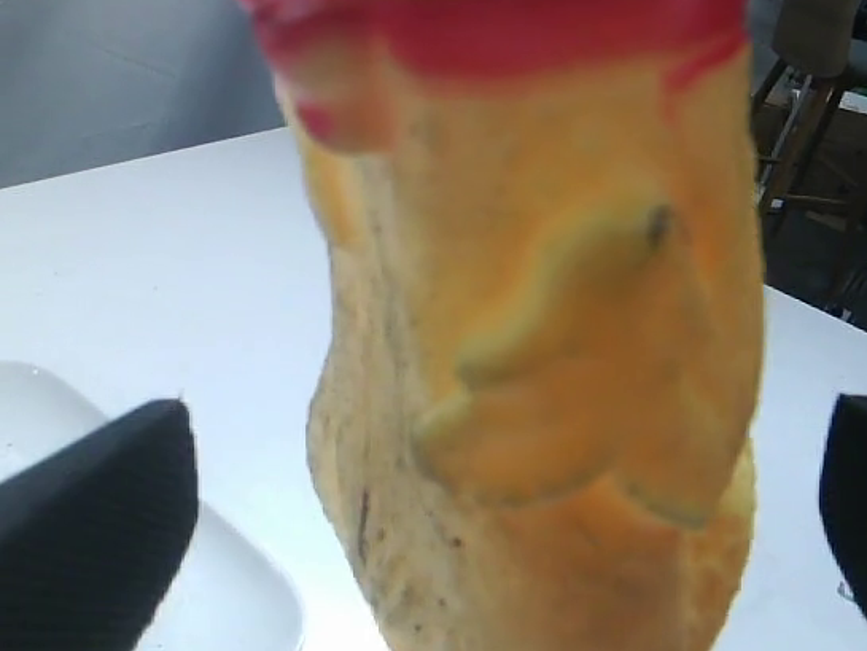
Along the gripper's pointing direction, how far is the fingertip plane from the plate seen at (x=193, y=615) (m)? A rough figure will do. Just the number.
0.16
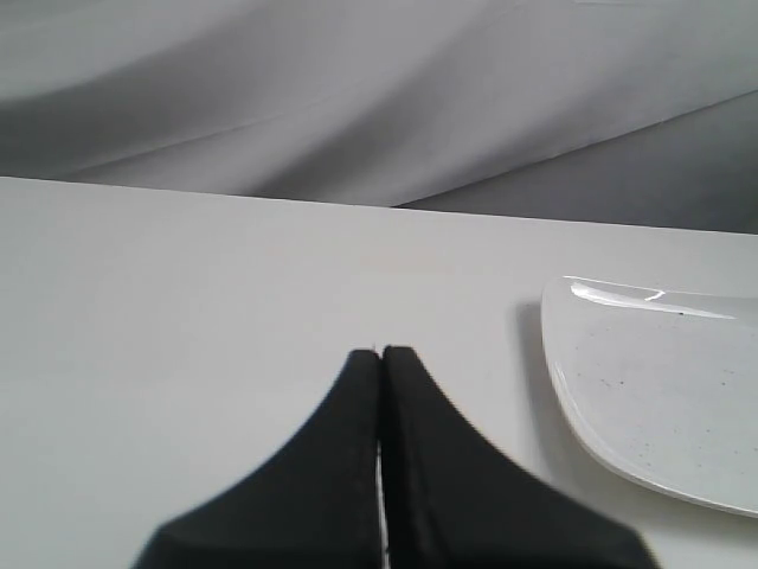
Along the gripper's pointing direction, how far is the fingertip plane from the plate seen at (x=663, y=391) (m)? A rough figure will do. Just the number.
0.24
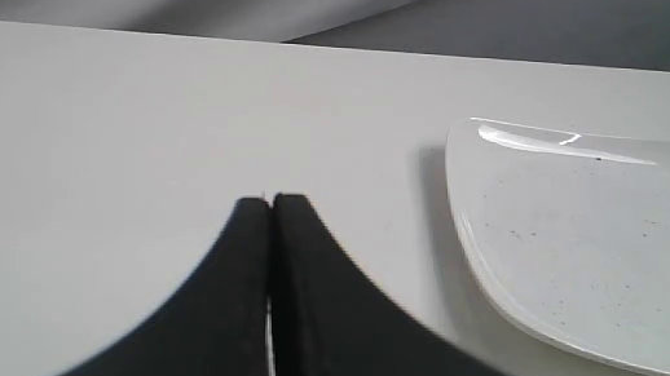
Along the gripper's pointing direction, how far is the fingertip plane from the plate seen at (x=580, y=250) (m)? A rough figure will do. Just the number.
0.24
